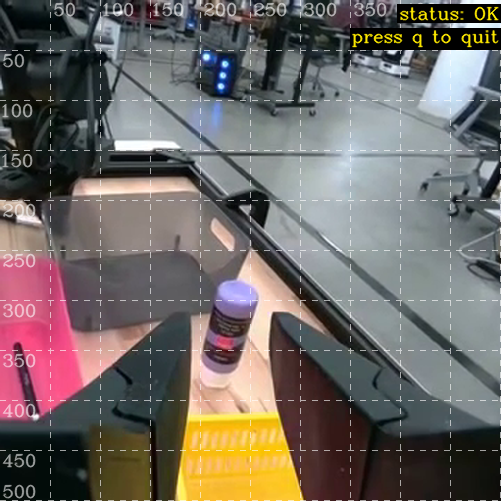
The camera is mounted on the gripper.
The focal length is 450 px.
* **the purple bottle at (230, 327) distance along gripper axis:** 22.0 cm
